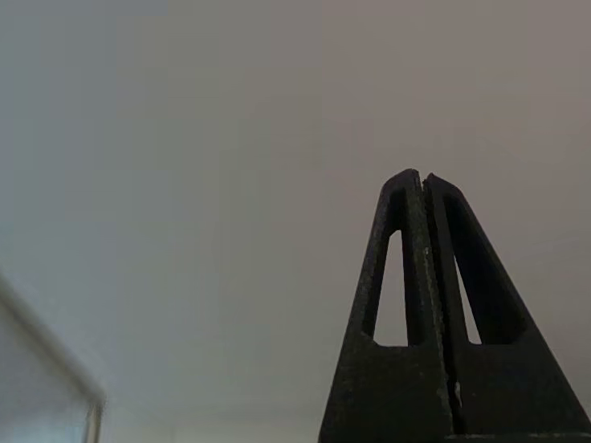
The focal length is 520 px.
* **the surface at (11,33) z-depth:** 47 cm
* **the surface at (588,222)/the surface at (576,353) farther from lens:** the surface at (576,353)
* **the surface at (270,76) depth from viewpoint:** 46 cm
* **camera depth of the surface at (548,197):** 50 cm
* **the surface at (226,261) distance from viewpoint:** 63 cm
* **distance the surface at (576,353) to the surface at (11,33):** 75 cm
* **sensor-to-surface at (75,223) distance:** 62 cm
